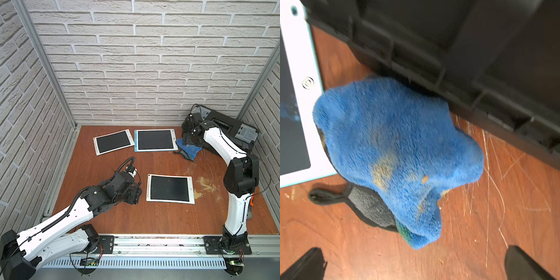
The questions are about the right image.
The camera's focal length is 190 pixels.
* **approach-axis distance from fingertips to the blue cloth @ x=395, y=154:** 60 millimeters.
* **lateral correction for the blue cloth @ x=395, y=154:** Left.
